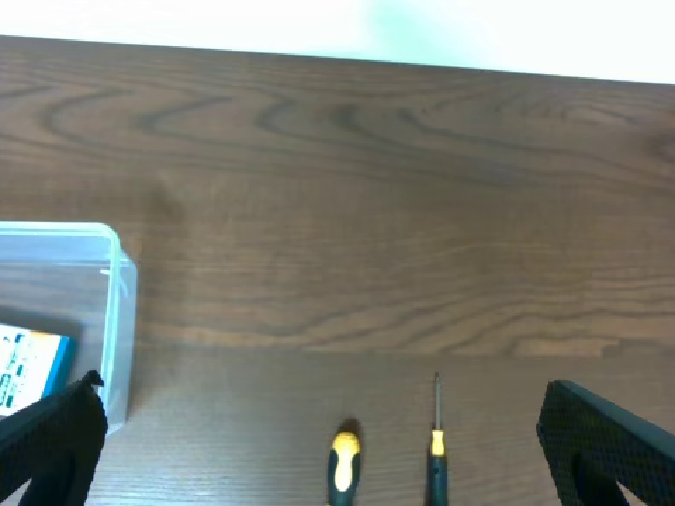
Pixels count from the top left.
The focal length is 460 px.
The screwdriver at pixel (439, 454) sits 16 inches from the gripper's fingertips.
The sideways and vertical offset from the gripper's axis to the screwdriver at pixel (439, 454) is 5 inches right and 11 inches down.
